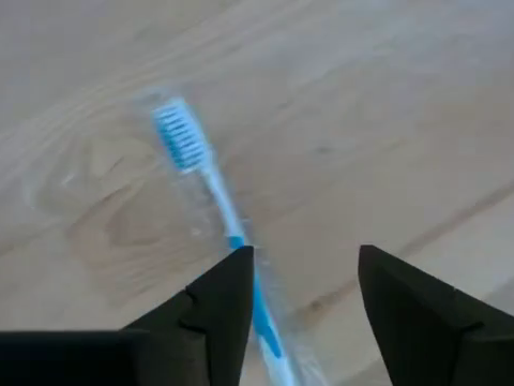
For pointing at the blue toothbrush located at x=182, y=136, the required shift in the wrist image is up.
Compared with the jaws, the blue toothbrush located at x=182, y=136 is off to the left.
